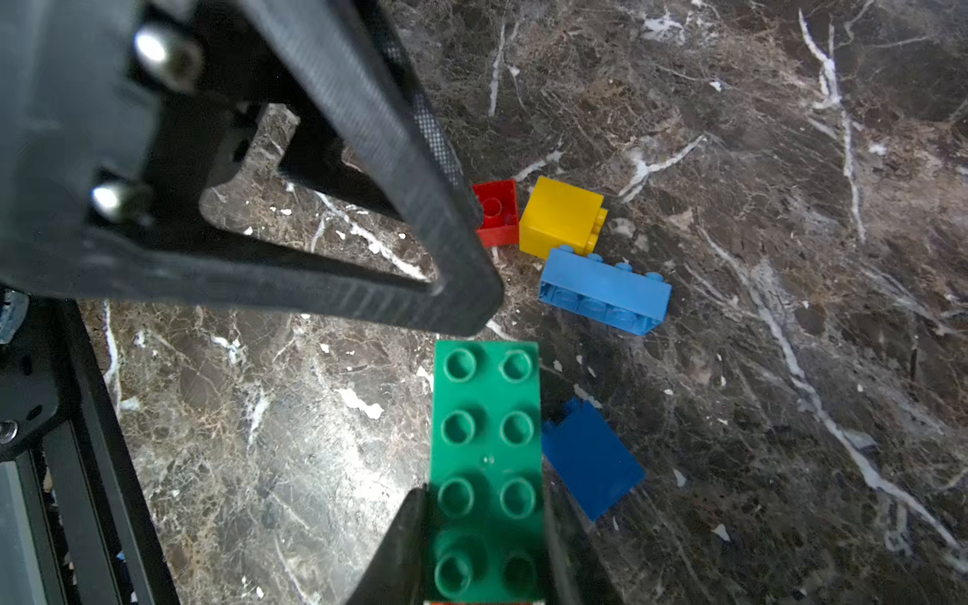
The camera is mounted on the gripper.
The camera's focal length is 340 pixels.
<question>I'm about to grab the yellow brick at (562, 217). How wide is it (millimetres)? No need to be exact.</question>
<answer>43 millimeters.</answer>
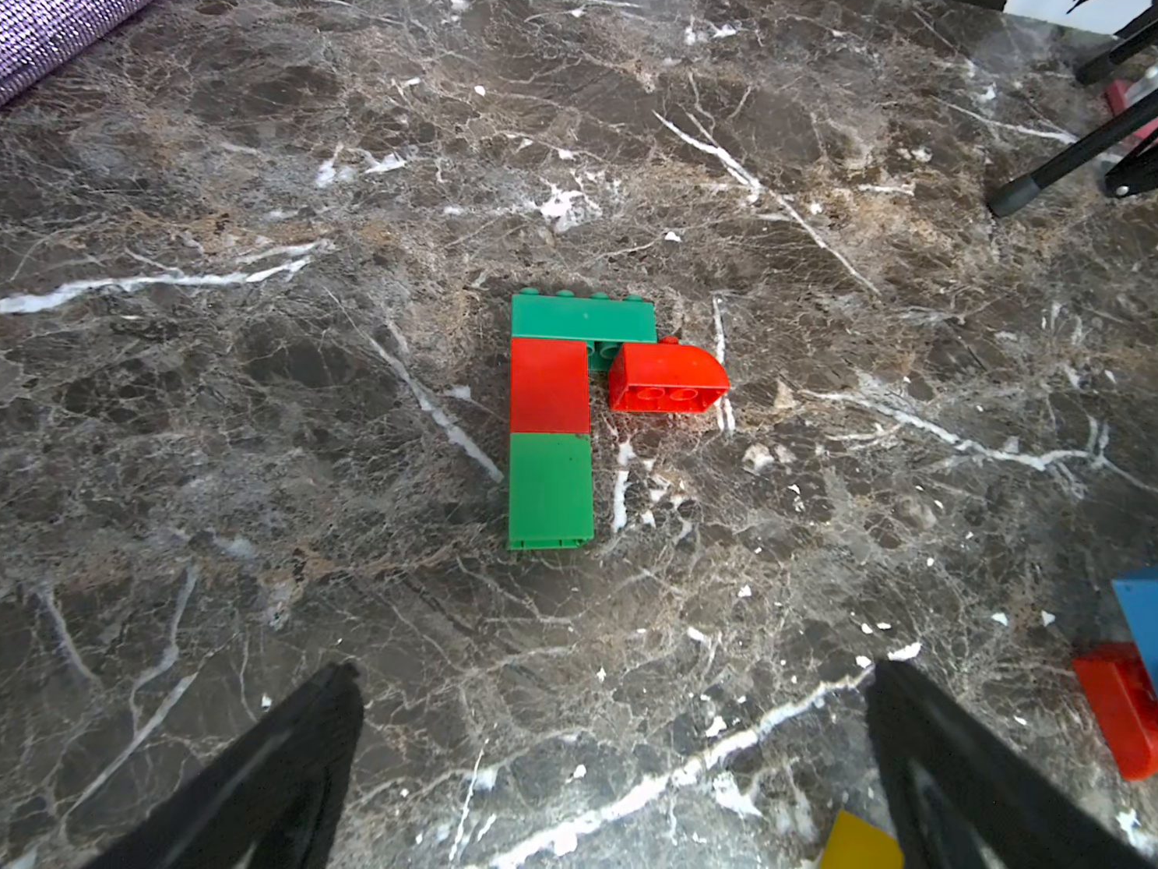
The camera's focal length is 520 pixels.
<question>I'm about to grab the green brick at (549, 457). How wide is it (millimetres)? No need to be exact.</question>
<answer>32 millimeters.</answer>
